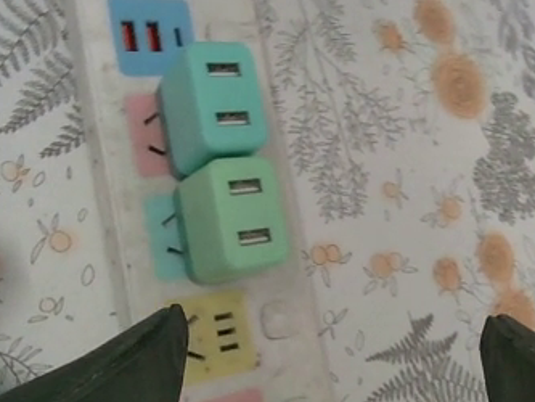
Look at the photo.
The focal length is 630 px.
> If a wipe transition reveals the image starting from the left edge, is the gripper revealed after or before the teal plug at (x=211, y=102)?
after
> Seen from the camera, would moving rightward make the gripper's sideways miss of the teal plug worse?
yes
